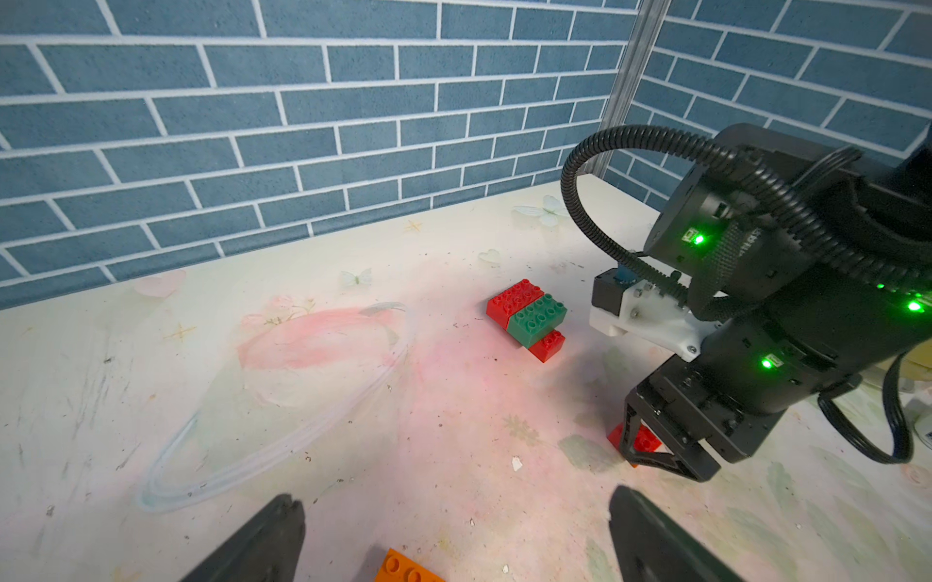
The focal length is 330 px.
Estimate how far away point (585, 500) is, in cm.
26.7
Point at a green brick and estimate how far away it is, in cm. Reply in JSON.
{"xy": [541, 316], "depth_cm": 34.9}
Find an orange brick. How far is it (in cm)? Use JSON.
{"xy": [396, 564], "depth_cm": 21.5}
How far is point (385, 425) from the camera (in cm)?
29.6
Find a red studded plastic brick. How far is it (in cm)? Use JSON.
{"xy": [516, 298], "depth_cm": 36.6}
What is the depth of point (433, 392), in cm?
32.2
